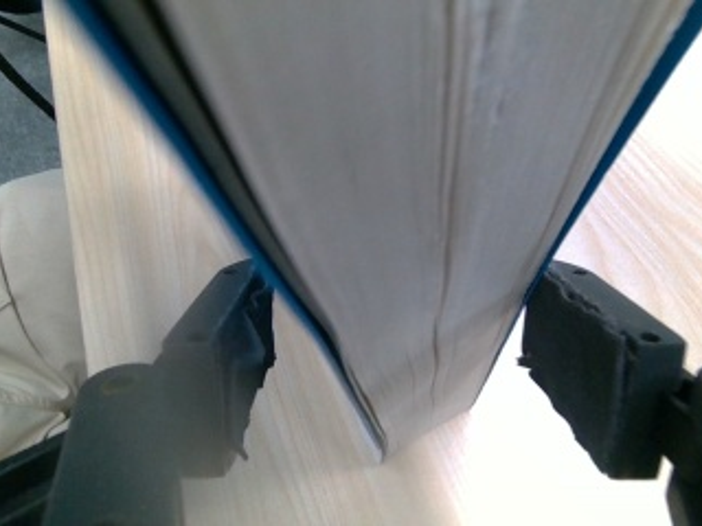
The 3D distance between the spot at pixel 306,446 and the spot at pixel 453,487 comes to 2.5 inches.
From the look of it, the spot at pixel 27,277 is 14.0 inches from the camera.
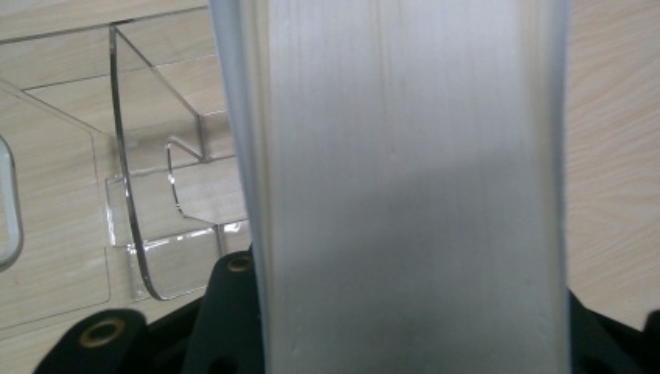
The 3D distance between the spot at pixel 101,190 and the book at 405,187 comes to 11.8 inches.
From the look of it, the book at 405,187 is 2.3 inches from the camera.
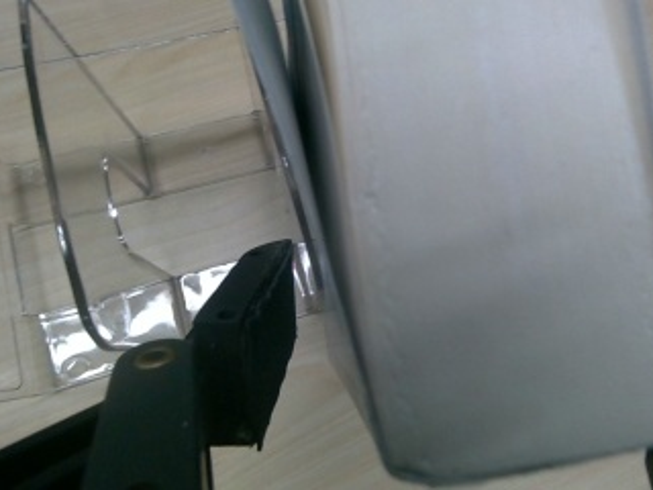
The 3D distance between the spot at pixel 168,82 and the spot at pixel 62,401 comes to 8.1 inches.
From the look of it, the spot at pixel 168,82 is 12.0 inches from the camera.
